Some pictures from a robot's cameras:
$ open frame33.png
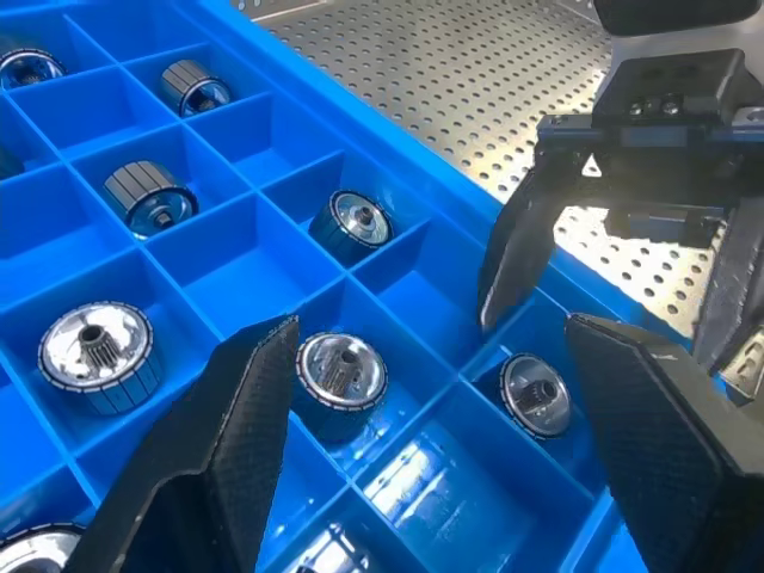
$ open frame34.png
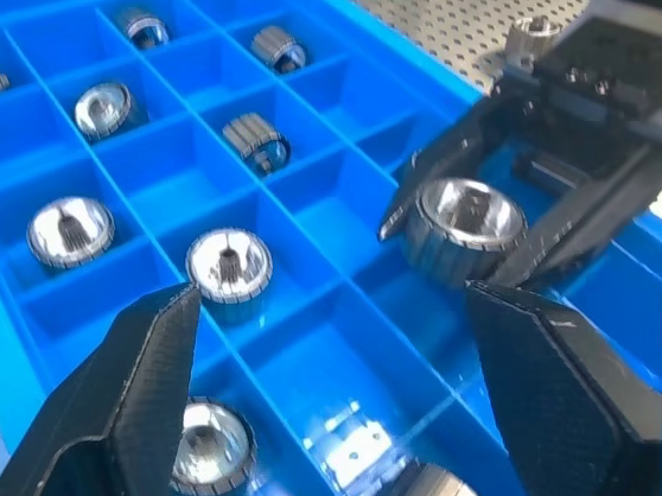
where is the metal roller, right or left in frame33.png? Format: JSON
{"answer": "left"}
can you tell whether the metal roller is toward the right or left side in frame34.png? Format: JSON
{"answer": "right"}
